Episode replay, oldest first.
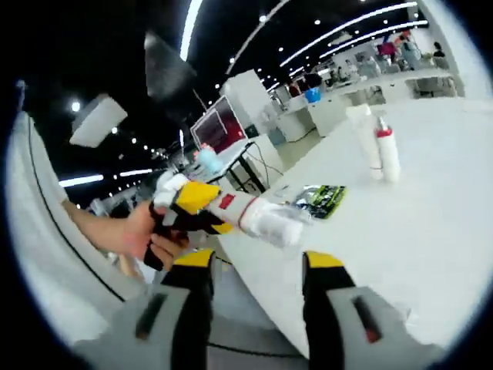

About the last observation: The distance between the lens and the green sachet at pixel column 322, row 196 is 404 mm.
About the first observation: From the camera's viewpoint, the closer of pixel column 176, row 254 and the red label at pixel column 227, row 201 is the red label at pixel column 227, row 201.
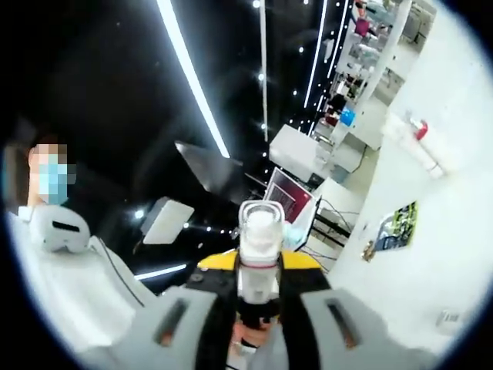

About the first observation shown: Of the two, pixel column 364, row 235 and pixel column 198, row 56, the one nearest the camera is pixel column 364, row 235.
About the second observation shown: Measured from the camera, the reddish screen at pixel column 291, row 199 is 783 mm away.
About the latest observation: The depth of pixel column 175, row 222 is 2650 mm.
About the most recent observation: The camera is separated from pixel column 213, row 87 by 2209 mm.
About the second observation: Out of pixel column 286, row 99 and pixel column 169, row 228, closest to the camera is pixel column 169, row 228.
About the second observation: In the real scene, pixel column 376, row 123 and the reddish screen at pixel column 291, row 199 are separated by 2479 mm, point to point.
